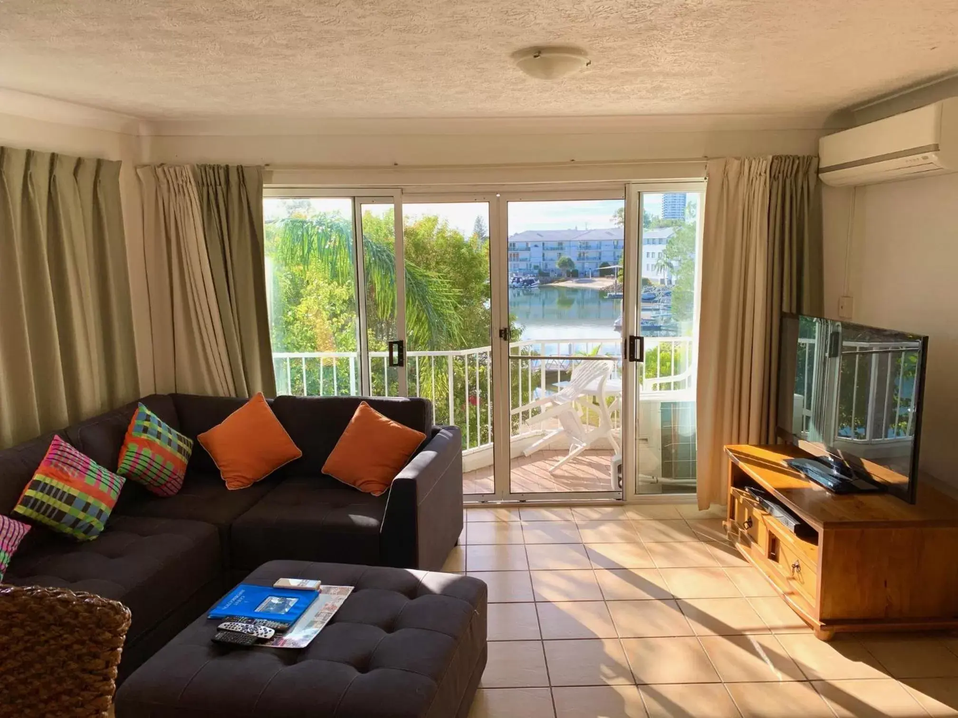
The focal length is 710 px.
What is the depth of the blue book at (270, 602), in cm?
234.4
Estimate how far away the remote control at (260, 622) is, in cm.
221.5
